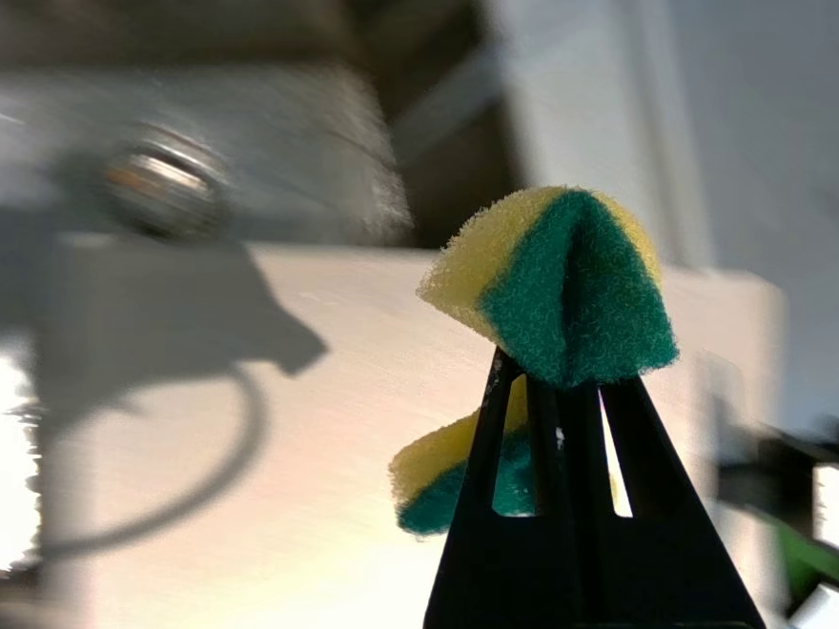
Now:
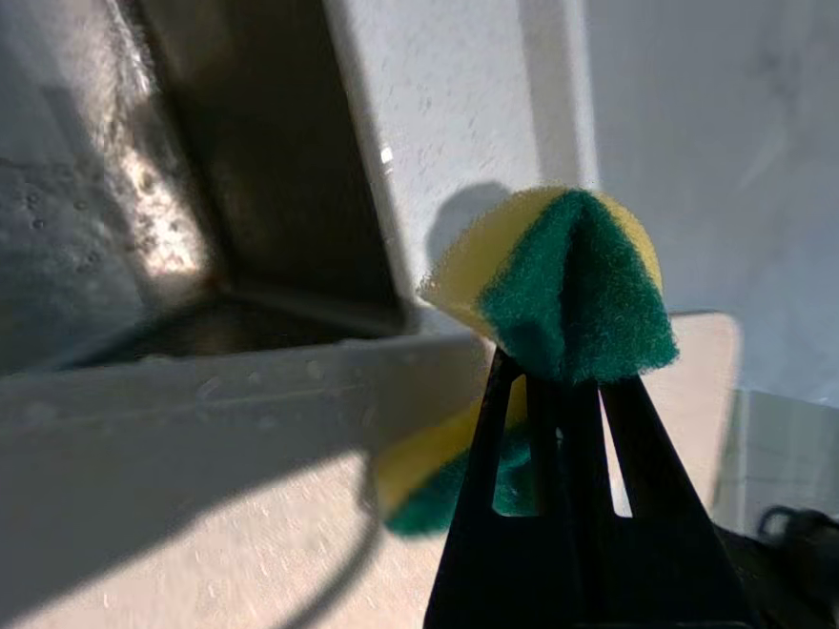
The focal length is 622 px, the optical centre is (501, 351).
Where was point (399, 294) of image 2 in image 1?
hidden
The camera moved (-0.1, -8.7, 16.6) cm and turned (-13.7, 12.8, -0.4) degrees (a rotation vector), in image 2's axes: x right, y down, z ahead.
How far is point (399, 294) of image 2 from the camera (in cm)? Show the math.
Same point in image 1: hidden, so can't triangulate
Estimated depth ≈ 43.0 cm
